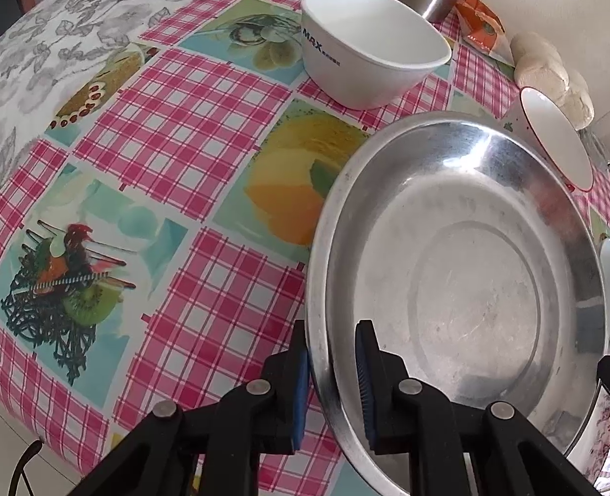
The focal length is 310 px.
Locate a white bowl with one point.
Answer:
(372,44)
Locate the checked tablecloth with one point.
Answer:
(159,158)
